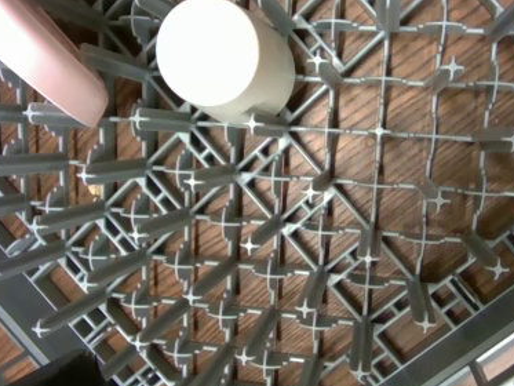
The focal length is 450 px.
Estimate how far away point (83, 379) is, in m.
0.088
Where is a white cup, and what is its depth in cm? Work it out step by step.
Location: (225, 62)
Edge pixels: (197, 107), (252, 16)
Apparent size = sqrt((252 - 197)**2 + (107 - 16)**2) = 106 px
True size ~ 5.7 cm
Distance from the camera = focal length * true size / apparent size = 450 * 5.7 / 106 = 24.2 cm
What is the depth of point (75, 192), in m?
0.382
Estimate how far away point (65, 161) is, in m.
0.369
